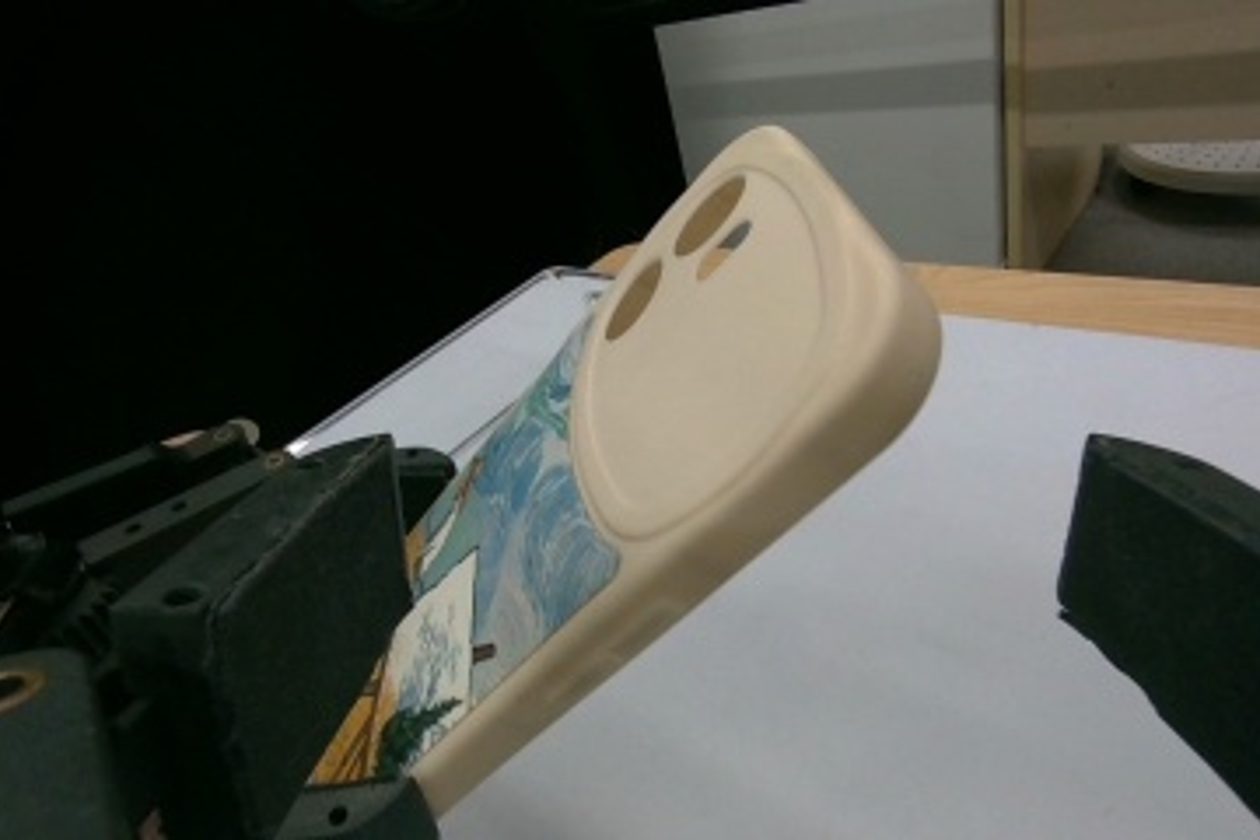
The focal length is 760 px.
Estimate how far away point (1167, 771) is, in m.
0.222
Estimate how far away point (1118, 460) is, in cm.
8.6
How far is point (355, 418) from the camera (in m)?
0.528
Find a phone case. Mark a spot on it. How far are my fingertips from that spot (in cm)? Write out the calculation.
Where the fingertips would meet: pixel (723, 464), depth ≈ 11.2 cm
Phone case: pixel (733, 379), depth ≈ 10.4 cm
Ahead = object depth - fingertip depth = 10.4 - 11.2 = -0.8 cm
Right of the fingertips ≈ 0.1 cm
Down from the fingertips ≈ -1.2 cm
Straight-line distance = √(ahead² + right² + down²) = √((-0.8)² + 0.1² + (-1.2)²) = 1.4 cm
